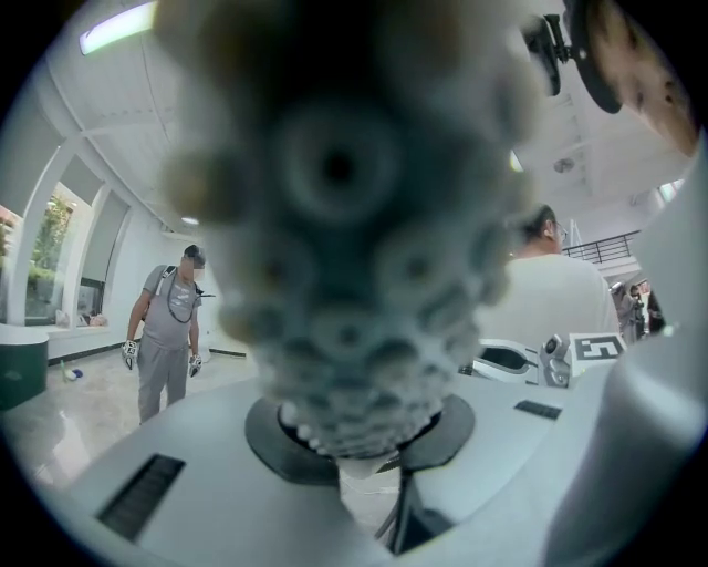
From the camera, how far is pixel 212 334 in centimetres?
288.0

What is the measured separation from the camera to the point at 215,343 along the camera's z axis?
121.56 inches

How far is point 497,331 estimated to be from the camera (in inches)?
67.38
